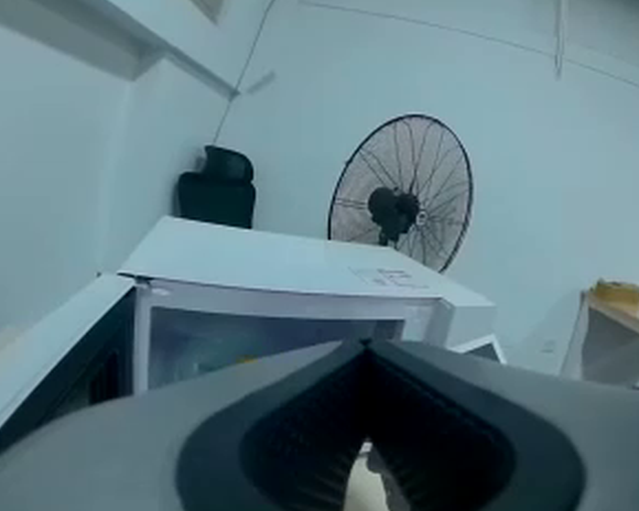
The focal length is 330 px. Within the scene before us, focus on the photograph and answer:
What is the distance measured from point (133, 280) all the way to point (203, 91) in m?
1.389

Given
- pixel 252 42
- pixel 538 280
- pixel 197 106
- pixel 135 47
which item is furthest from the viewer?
pixel 538 280

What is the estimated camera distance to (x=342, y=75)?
162.8 cm

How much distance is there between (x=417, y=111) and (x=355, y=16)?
661 millimetres

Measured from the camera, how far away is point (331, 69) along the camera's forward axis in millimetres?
1628

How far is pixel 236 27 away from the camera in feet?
4.443

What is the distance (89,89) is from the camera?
900mm

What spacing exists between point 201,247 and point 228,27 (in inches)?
54.62

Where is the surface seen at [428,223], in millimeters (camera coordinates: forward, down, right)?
(1295, -121, 440)

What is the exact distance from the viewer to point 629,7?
1.227 m

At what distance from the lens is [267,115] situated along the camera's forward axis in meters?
1.722

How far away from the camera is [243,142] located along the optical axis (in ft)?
5.790

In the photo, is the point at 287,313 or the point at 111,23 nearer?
the point at 287,313

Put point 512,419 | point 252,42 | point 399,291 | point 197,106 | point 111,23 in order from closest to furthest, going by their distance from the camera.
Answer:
point 512,419
point 399,291
point 111,23
point 197,106
point 252,42

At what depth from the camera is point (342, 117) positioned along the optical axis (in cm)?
167.8

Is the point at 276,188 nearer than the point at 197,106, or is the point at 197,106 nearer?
the point at 197,106

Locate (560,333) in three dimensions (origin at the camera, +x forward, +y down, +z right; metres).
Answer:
(1.805, 0.556, 1.482)

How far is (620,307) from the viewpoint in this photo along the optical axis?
1406mm

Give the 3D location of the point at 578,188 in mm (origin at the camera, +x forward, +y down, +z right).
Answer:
(1590, -336, 1517)

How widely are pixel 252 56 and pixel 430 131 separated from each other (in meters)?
1.108

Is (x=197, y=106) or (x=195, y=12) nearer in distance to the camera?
(x=195, y=12)

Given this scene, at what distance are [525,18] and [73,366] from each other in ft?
7.547

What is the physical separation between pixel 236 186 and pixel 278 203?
274 millimetres
